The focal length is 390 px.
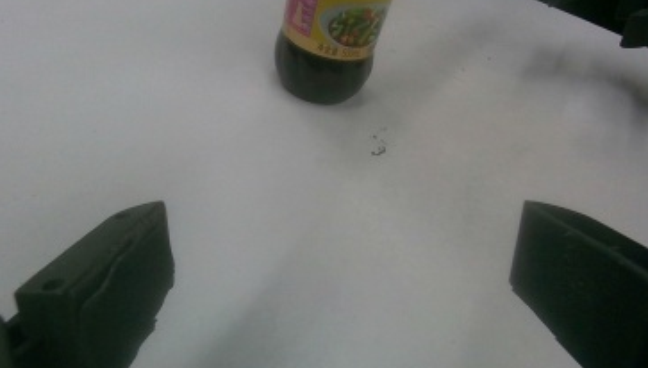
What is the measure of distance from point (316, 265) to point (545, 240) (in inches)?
4.54

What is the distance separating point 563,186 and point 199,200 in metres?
0.23

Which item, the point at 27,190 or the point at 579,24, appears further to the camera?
the point at 579,24

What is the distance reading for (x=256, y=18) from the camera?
320 millimetres

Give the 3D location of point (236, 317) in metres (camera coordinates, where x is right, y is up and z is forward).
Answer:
(-0.035, -0.053, 0.152)

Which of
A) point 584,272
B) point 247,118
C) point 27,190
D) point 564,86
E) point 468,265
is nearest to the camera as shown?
point 584,272

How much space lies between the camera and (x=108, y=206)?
0.17 meters

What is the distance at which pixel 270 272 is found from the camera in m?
0.17

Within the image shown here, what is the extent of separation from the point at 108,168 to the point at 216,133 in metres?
0.06

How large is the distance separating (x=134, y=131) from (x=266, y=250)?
10.2cm

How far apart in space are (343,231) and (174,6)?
0.23 metres

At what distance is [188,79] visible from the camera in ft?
0.81

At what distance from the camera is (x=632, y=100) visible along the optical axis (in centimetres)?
37.7

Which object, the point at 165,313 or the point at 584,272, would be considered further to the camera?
the point at 165,313

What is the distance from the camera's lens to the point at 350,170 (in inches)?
8.82

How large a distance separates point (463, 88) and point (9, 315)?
12.55 inches

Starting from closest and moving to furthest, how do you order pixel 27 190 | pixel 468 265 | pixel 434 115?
pixel 27 190 → pixel 468 265 → pixel 434 115

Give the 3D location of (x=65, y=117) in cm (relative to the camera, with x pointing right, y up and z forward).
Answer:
(-13.9, 3.6, 20.1)

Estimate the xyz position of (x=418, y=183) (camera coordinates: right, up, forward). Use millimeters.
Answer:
(55, 0, 231)

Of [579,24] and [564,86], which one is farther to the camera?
[579,24]

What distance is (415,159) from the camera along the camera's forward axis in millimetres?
244

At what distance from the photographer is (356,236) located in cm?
19.3

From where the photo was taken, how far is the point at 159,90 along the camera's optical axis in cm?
23.3
